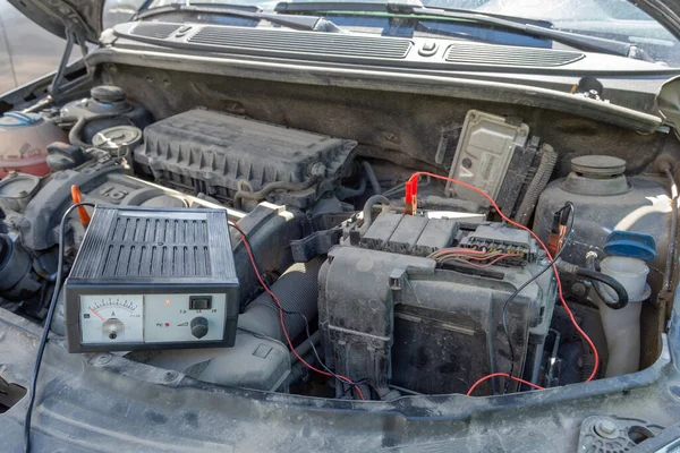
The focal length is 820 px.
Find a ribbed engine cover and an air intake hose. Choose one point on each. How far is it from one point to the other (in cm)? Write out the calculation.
Ribbed engine cover: at (237, 154), depth ≈ 132.6 cm
Air intake hose: at (290, 299), depth ≈ 113.2 cm
Offset across the image ≈ 23.8 cm
Depth offset = 132.6 − 113.2 = 19.4 cm
Distance = √(offset across the image² + depth offset²) = √(23.8² + 19.4²) = 30.7 cm
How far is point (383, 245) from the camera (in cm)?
100.9
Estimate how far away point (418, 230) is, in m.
1.029
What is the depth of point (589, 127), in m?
1.188
